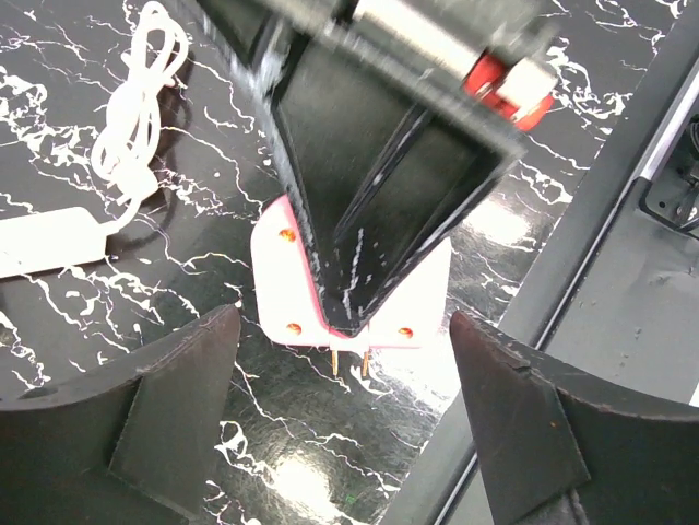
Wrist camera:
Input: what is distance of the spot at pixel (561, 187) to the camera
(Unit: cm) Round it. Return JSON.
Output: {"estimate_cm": 40}
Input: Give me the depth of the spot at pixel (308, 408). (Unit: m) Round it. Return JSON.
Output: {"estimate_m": 0.35}
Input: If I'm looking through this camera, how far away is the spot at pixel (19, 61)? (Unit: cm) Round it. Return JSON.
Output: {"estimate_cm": 43}
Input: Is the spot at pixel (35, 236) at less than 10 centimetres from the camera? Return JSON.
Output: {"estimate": false}
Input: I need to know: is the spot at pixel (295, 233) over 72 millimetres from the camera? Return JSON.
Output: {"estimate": true}
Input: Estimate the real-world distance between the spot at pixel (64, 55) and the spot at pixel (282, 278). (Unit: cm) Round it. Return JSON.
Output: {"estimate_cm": 46}
